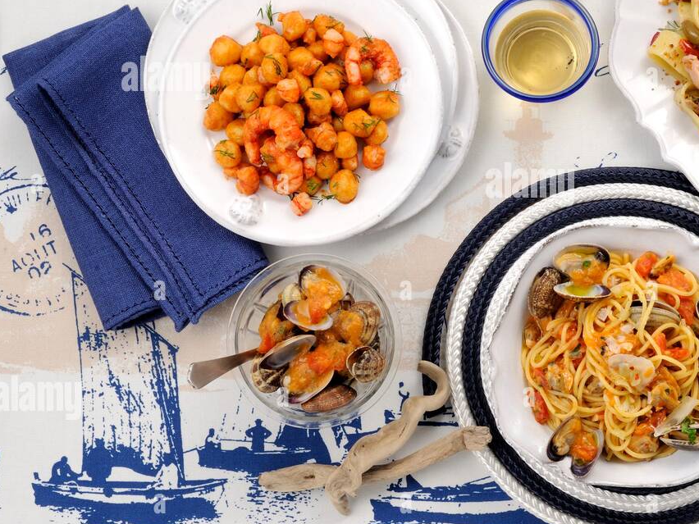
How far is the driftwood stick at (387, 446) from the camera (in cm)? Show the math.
Edge pixels: (443, 370), (335, 507)
Actual span across the view ≈ 12.1 cm
Apparent span = √((443 - 335)² + (507 - 370)²) = 174 px
Focal length ≈ 1220 px
Distance = focal length × actual span / apparent span = 1220 × 12.1 / 174 = 84.8 cm
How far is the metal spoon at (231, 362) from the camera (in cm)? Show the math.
Edge pixels: (188, 378), (314, 344)
Actual span across the view ≈ 8.7 cm
Apparent span = √((314 - 188)² + (378 - 344)²) = 131 px
Distance = focal length × actual span / apparent span = 1220 × 8.7 / 131 = 81.0 cm
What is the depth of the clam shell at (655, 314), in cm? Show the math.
Edge pixels: (629, 317), (682, 319)
Actual span across the view ≈ 3.7 cm
Apparent span = √((682 - 629)² + (319 - 317)²) = 53 px
Distance = focal length × actual span / apparent span = 1220 × 3.7 / 53 = 85.2 cm
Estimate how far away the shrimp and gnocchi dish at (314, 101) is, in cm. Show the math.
Edge pixels: (299, 11), (299, 214)
Actual span across the view ≈ 13.8 cm
Apparent span = 214 - 11 = 203 px
Distance = focal length × actual span / apparent span = 1220 × 13.8 / 203 = 82.9 cm
